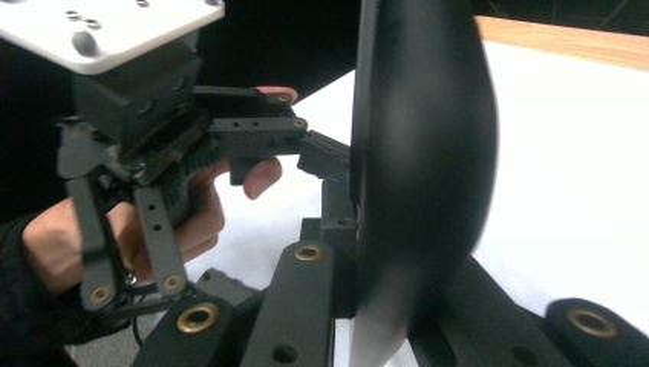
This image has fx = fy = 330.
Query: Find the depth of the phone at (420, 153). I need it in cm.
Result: 4.0 cm
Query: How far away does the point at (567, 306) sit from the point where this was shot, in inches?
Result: 2.3 in
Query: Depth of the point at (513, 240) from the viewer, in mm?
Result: 236 mm
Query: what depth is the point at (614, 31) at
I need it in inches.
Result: 48.6 in
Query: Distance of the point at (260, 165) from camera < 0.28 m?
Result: yes
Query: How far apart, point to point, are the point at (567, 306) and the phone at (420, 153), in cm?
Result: 4.5 cm
